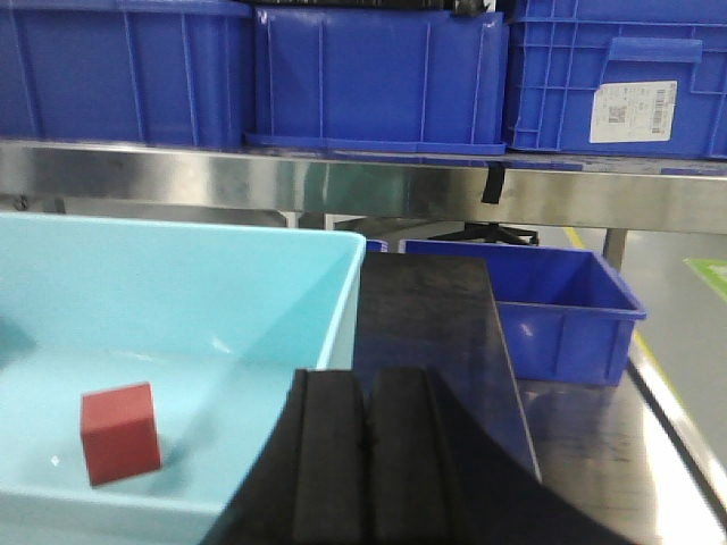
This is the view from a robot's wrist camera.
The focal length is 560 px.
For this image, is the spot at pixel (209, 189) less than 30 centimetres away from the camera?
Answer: no
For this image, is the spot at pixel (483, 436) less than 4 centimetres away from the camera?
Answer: no
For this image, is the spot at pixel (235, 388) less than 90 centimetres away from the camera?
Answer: yes
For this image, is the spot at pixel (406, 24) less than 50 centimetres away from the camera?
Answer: no
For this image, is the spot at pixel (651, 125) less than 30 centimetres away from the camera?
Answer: no
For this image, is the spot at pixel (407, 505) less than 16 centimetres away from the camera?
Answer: yes
